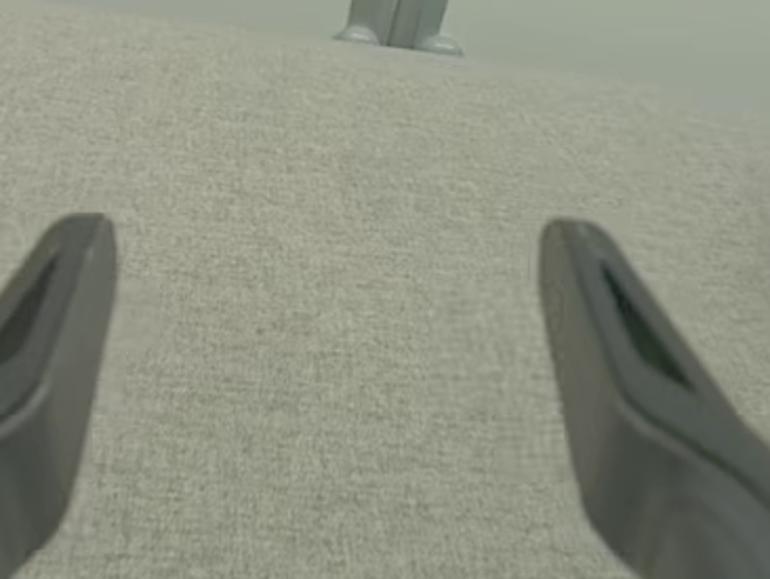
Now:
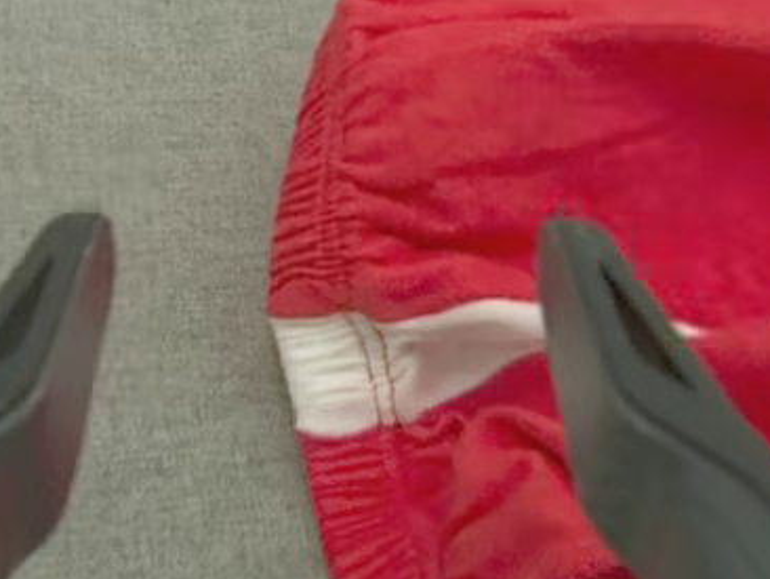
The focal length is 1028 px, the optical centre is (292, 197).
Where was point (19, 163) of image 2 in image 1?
[251, 284]
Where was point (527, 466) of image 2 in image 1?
hidden
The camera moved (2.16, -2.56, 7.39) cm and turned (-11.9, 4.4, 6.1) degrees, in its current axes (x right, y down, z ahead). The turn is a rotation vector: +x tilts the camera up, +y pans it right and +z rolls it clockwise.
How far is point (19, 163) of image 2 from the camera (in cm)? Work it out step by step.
In image 1: (251, 284)
Lens distortion: small
Without the rotation = (251, 284) rotated by (11.9, -4.4, -6.1) degrees = (169, 78)
Shift in x = 169 - 19 = 150 px
Pixels from centre = 169 - 292 = -123 px
Depth = (focal length * move right - pixels from centre * move ahead) / shift = (1028 * 2.16 - (-123) * 7.39) / 150 = (2220.48 - (-908.97)) / 150 = 3129.45 / 150 = 20.9 cm
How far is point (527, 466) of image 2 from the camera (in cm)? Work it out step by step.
In image 1: hidden, so can't triangulate
Depth by eye ≈ 13.9 cm
